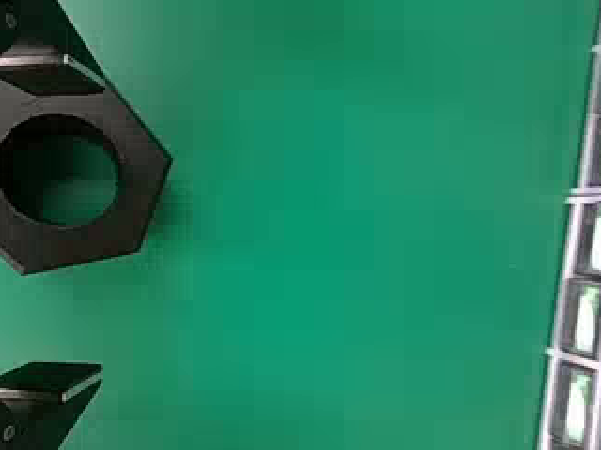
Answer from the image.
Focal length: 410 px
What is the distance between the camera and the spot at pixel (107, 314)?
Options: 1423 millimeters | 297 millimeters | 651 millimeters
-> 297 millimeters
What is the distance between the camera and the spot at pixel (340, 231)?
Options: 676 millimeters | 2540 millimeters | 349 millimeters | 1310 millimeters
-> 349 millimeters
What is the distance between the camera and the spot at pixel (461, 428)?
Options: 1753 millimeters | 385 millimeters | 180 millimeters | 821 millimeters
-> 385 millimeters
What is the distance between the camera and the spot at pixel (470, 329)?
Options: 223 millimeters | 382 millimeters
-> 382 millimeters
